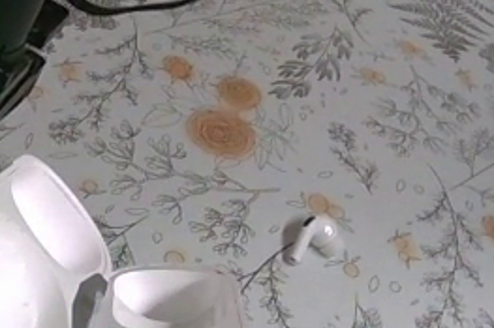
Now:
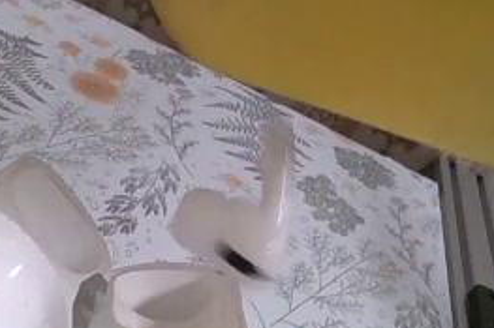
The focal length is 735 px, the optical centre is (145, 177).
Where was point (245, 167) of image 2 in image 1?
[422, 34]
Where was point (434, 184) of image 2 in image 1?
out of view
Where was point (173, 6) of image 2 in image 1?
moved
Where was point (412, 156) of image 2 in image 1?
out of view
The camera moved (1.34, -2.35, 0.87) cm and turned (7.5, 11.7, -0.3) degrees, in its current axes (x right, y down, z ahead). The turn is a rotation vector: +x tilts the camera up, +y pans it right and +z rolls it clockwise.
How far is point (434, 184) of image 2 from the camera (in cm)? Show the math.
In image 1: out of view, so can't triangulate
Estimated depth ≈ 66.8 cm
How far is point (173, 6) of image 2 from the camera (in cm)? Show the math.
In image 1: it moved, so can't triangulate
Estimated depth ≈ 6.3 cm
